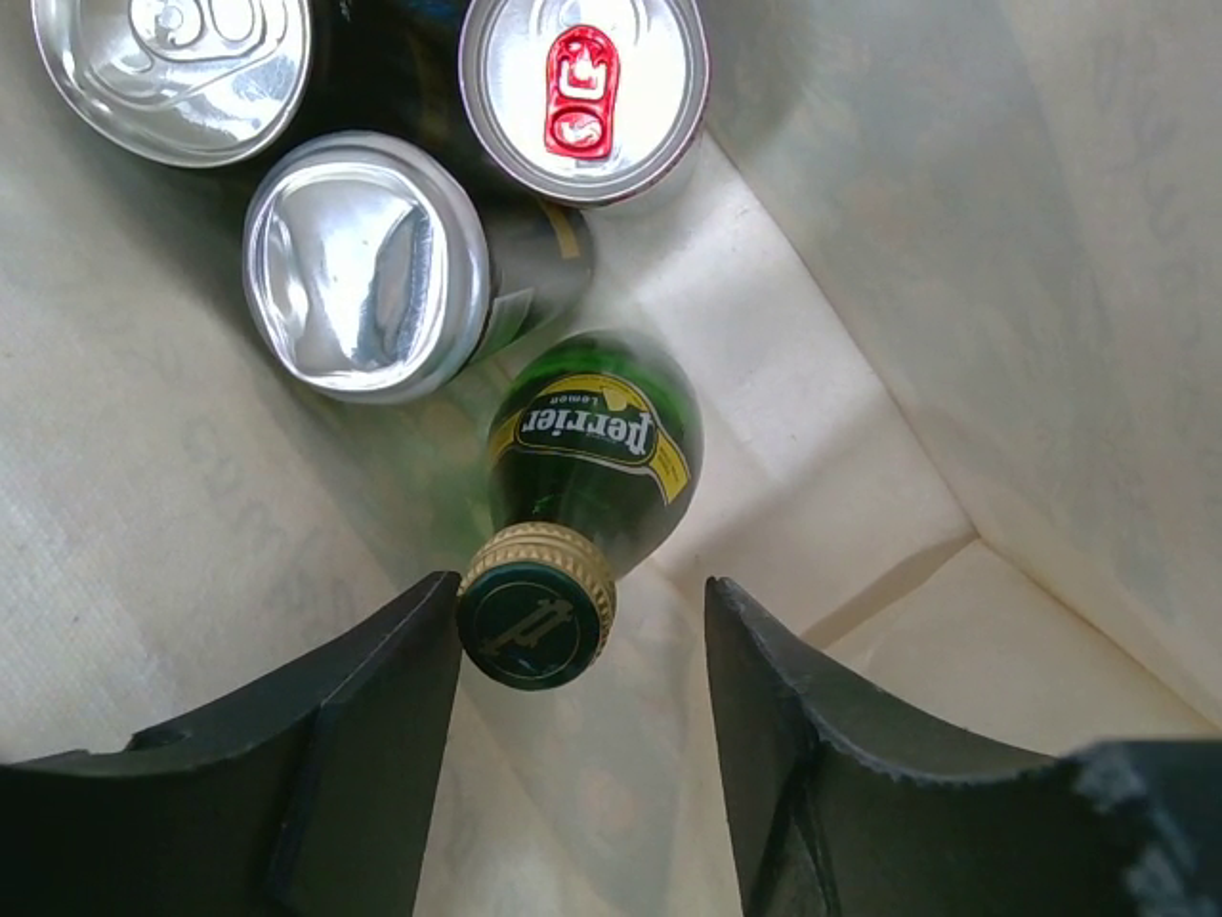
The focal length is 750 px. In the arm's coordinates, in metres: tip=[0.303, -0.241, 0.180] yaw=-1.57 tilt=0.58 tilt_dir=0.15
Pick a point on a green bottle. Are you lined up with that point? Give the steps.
Green bottle: pixel (596, 438)
Spot straight below the gripper: (582, 587)
Offset right in the picture ≈ -0.002 m
Offset up in the picture ≈ 0.022 m
Picture right, in the arm's axes = (cos(yaw), sin(yaw)) = (cos(-1.57), sin(-1.57)) = (0.001, -1.000)
Picture up, in the arm's axes = (-sin(yaw), cos(yaw)) = (1.000, 0.001)
Move = offset right × picture right + offset up × picture up = -0.002 × (0.001, -1.000) + 0.022 × (1.000, 0.001) = (0.022, 0.002) m
Target = tip + move = (0.303, -0.241) + (0.022, 0.002) = (0.325, -0.239) m
Length of the move = √(0.022² + 0.002²) = 0.022 m
Lined up (within 0.02 m)? 0.022 ≥ 0.02, so no
